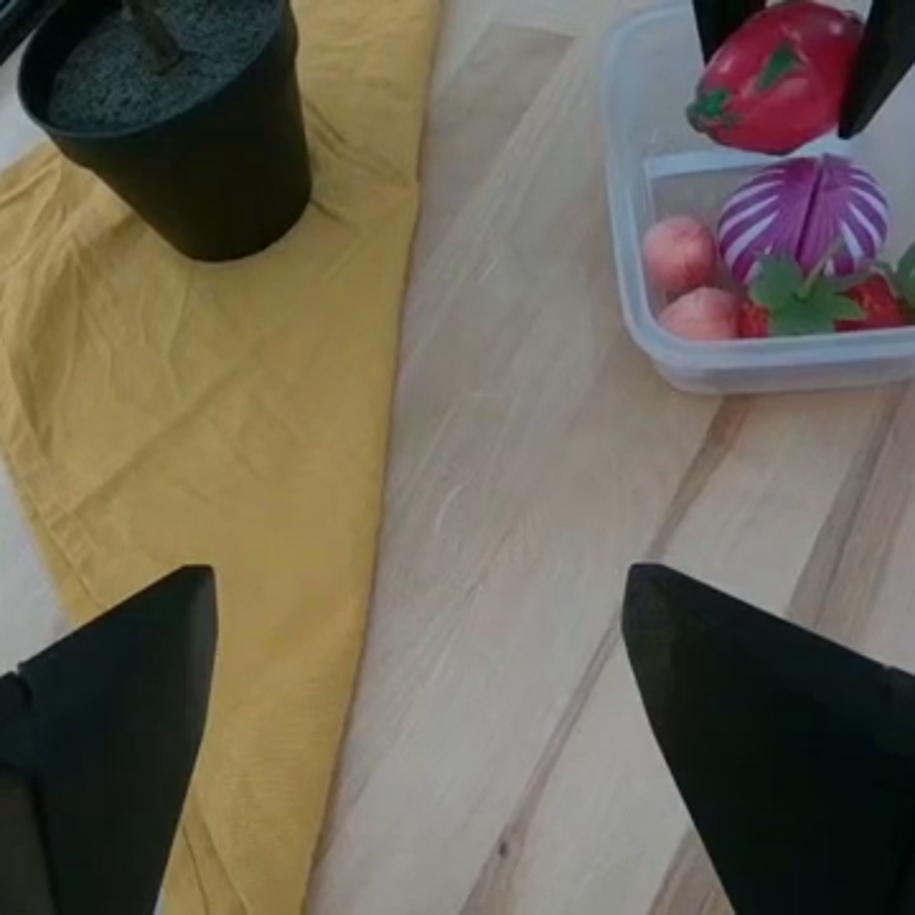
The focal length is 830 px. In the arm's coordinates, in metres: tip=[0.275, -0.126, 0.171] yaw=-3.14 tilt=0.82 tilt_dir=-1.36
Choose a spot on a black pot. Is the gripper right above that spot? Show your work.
Black pot: at (207, 169)
Spot straight below the gripper: (505, 760)
Offset right in the picture ≈ -0.100 m
Offset up in the picture ≈ 0.224 m
Picture right, in the arm's axes = (cos(yaw), sin(yaw)) = (cos(-3.14), sin(-3.14)) = (-1.000, -0.002)
Picture up, in the arm's axes = (-sin(yaw), cos(yaw)) = (0.002, -1.000)
Move = offset right × picture right + offset up × picture up = -0.100 × (-1.000, -0.002) + 0.224 × (0.002, -1.000) = (0.100, -0.224) m
New position = tip + move = (0.275, -0.126) + (0.100, -0.224) = (0.375, -0.350) m
Length of the move = √(0.100² + (-0.224)²) = 0.245 m
Lined up (within 0.02 m)? 0.245 ≥ 0.02, so no
